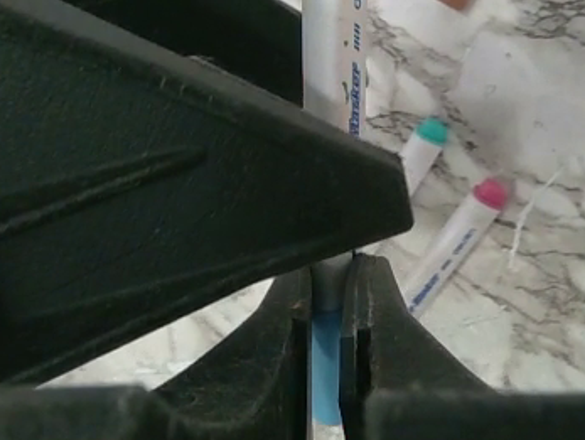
Would you say the point at <535, 187> lies more than 0.09 m from where the camera is?
yes

Depth estimate for the point at <253, 373>, please.
0.08 m

Find the depth of the point at <432, 370>.
0.08 m

Is the separation between the point at <223, 216> and the camera under 0.07 m?
no

Please tell me whether the point at <450, 287> or the point at <228, 312> is farther from the camera.
the point at <228, 312>

Tell me how far into the scene the point at <391, 324> sits, measured from the camera.
0.10 m

